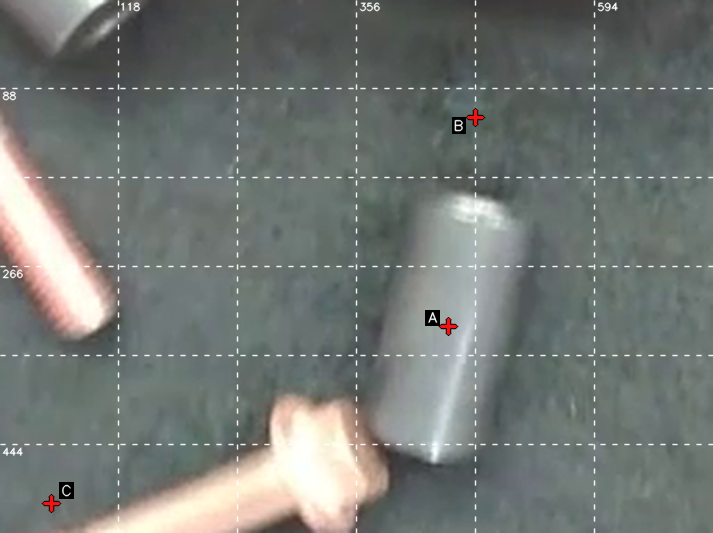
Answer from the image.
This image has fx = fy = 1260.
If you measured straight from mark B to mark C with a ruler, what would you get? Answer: 9 cm
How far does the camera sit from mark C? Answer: 20 cm
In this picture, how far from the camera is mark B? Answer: 18 cm
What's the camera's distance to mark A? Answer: 18 cm
